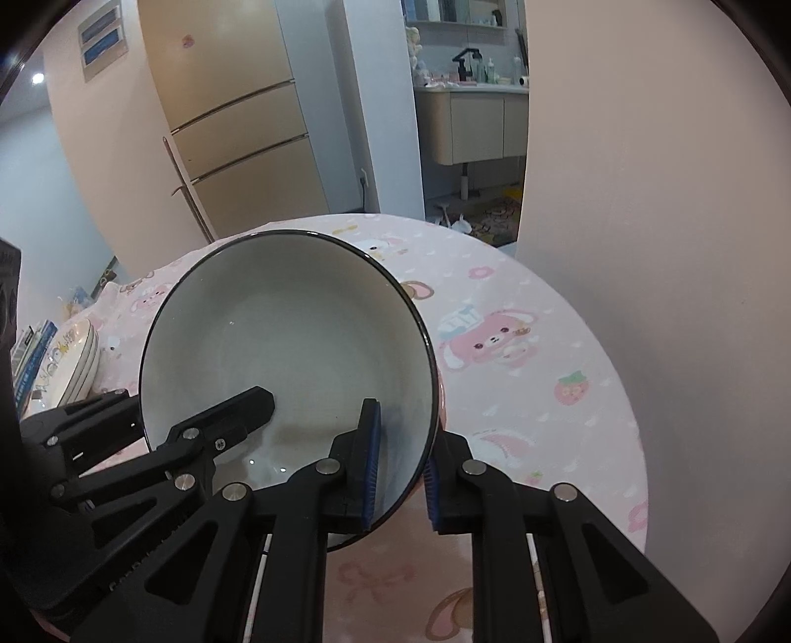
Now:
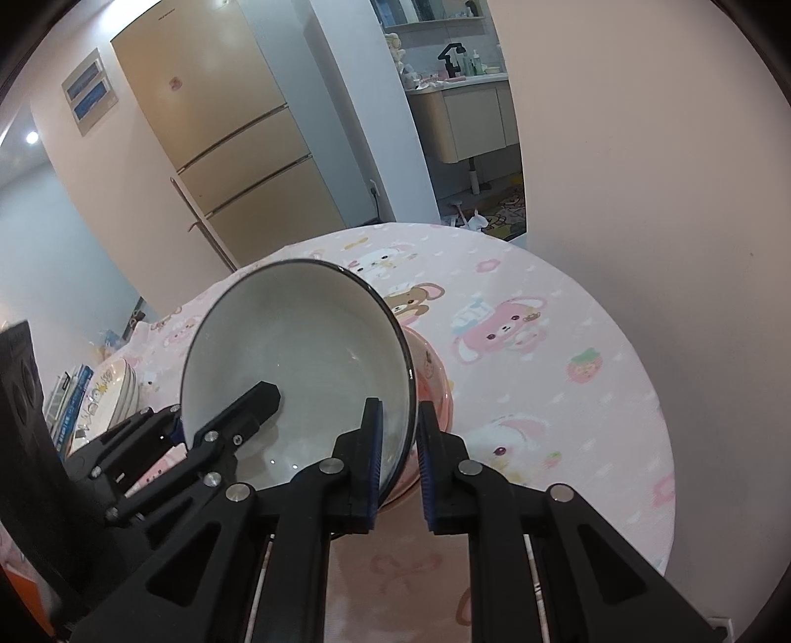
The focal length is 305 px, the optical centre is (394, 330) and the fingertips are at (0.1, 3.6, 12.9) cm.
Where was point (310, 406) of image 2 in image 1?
[295, 400]
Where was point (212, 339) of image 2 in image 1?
[183, 310]
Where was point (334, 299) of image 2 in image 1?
[332, 281]
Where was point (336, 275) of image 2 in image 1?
[341, 251]
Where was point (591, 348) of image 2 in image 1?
[578, 371]
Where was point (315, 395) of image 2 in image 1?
[300, 393]
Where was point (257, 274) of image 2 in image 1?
[245, 242]
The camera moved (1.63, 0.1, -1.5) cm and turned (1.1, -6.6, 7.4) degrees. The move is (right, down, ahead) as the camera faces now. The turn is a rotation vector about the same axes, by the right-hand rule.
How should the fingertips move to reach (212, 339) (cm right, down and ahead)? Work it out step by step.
In image 1: (183, 310)
Lens distortion: too large to triangulate
Estimated depth ≈ 13.6 cm
Right of the camera ≈ -9.3 cm
Down from the camera ≈ 0.5 cm
From the fingertips = (right, down, depth) - fingertips = (-9.3, 0.5, 13.6) - (0.1, 3.6, 12.9) = (-9.4, -3.1, 0.7) cm
Between the fingers? no
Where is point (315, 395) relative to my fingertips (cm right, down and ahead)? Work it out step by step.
In image 1: (300, 393)
Lens distortion: small
With the camera's turn undone = (300, 393) rotated by (-1.1, 6.6, -7.4) degrees = (346, 406)
Shift in x = 346 - 315 = 31 px
Pixels from centre = 346 - 394 = -48 px
Depth = (focal length * move right - pixels from centre * move ahead) / shift = (305 * 1.63 - (-48) * (-1.5)) / 31 = (497.15 - 72) / 31 = 425.15 / 31 = 13.7 cm
Right of the camera ≈ -3.7 cm
Down from the camera ≈ 3.1 cm
From the fingertips = (right, down, depth) - fingertips = (-3.7, 3.1, 13.7) - (0.1, 3.6, 12.9) = (-3.8, -0.5, 0.8) cm
Between the fingers? maybe
